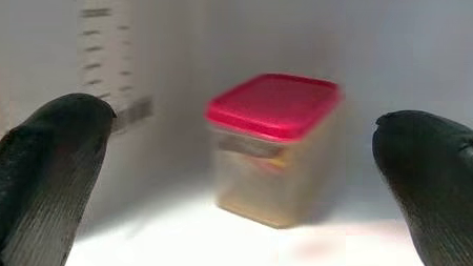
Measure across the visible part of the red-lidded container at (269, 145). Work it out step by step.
True size ~ 10.1 cm
Endpoints: (261, 222), (278, 74)
Apparent size = sqrt((278 - 261)**2 + (222 - 74)**2) = 149 px
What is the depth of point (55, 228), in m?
0.073
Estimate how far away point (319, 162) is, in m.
0.255
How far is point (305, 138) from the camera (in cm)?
23.2
